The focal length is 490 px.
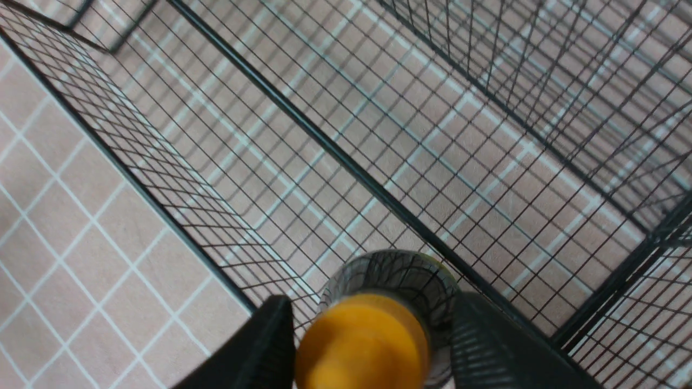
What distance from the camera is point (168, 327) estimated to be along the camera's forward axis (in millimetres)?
354

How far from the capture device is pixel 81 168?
383 mm

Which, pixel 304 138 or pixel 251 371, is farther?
pixel 304 138

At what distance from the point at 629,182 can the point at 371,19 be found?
0.653 ft

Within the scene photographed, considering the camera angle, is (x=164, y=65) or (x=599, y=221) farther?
(x=164, y=65)

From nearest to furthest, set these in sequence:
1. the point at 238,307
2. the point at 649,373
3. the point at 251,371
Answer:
the point at 251,371
the point at 649,373
the point at 238,307

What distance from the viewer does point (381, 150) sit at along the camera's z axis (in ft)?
1.095

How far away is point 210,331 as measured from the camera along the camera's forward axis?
347 millimetres

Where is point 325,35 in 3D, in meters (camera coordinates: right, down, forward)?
(-0.022, -0.120, 0.351)

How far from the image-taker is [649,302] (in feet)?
0.948

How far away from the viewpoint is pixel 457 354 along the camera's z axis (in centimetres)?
11.0

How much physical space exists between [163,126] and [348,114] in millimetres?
146

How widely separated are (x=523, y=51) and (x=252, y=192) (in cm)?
20.8

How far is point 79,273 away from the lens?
0.375 meters

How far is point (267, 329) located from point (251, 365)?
0.013 m

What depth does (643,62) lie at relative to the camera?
0.311 meters

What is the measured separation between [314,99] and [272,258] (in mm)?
117

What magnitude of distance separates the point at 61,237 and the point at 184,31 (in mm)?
186

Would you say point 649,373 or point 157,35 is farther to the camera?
point 157,35

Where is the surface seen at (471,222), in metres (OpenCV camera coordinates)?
(0.074, 0.012, 0.313)

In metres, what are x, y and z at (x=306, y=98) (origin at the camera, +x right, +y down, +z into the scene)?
(-0.035, -0.075, 0.350)

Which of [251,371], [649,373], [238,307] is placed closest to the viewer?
[251,371]

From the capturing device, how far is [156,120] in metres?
0.377
